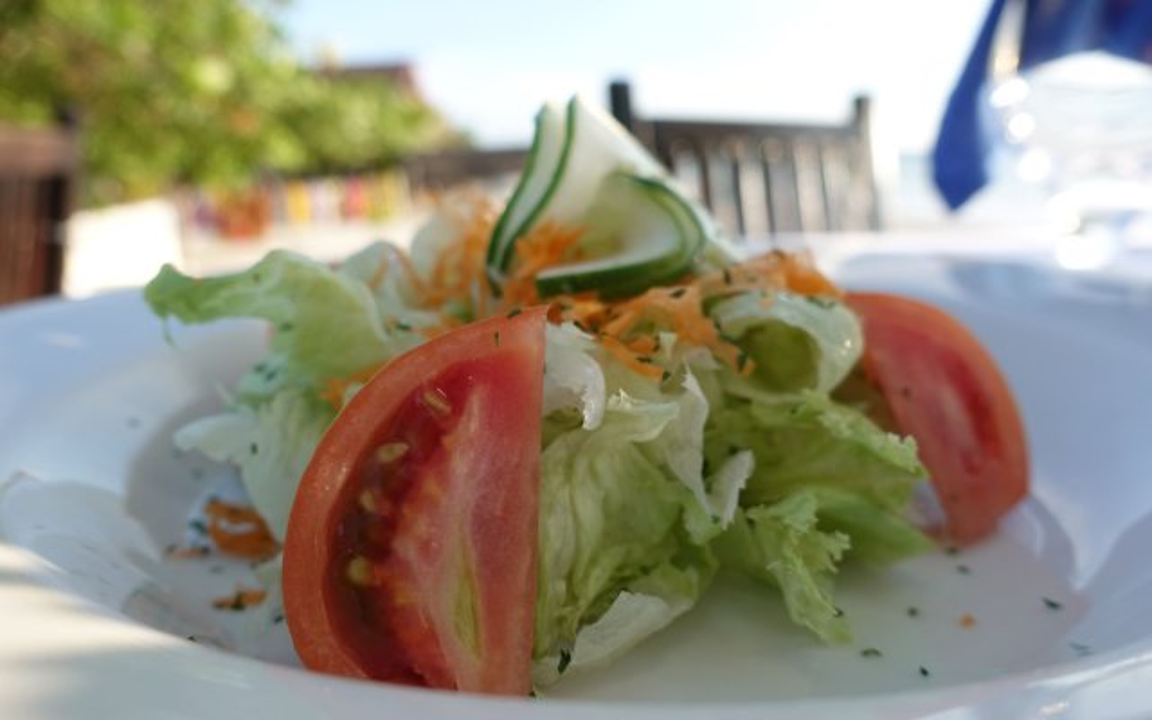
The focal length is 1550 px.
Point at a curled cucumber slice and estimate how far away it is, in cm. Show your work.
Position in the image: (564, 173)
Endpoints: (486, 263), (614, 119)
Apparent size = √((614 - 486)² + (263 - 119)²) = 193 px
Actual size ≈ 4.0 cm
Distance from the camera = focal length × actual size / apparent size = 1550 × 4.0 / 193 = 32.1 cm
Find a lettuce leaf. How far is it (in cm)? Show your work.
Position in the image: (303, 312)
Endpoints: (144, 297), (429, 323)
Apparent size = √((429 - 144)² + (323 - 297)²) = 286 px
Actual size ≈ 5.6 cm
Distance from the camera = focal length × actual size / apparent size = 1550 × 5.6 / 286 = 30.3 cm
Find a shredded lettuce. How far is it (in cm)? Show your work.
Position in the image: (598, 443)
Endpoints: (150, 303), (927, 540)
Apparent size = √((927 - 150)² + (540 - 303)²) = 812 px
Actual size ≈ 14.9 cm
Distance from the camera = focal length × actual size / apparent size = 1550 × 14.9 / 812 = 28.4 cm
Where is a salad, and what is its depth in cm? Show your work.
Position in the image: (578, 423)
Endpoints: (182, 445), (1010, 409)
Apparent size = √((1010 - 182)² + (445 - 409)²) = 829 px
Actual size ≈ 15.1 cm
Distance from the camera = focal length × actual size / apparent size = 1550 × 15.1 / 829 = 28.2 cm
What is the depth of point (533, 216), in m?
0.311
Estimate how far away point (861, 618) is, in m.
0.273
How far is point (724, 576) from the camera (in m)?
0.286
